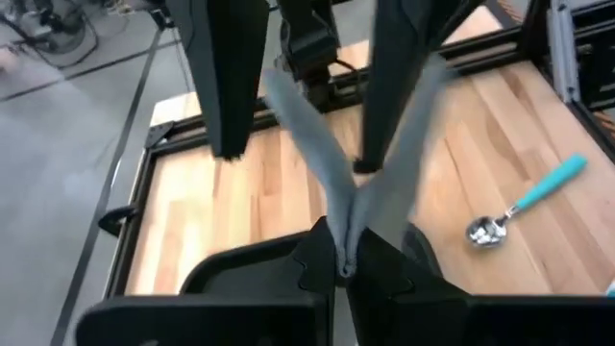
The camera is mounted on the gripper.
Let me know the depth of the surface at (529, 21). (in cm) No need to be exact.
48 cm
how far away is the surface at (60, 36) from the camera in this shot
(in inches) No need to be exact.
128 in
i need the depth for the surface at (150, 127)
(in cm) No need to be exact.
68 cm
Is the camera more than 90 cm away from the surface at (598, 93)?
no
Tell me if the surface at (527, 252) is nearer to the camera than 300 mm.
no
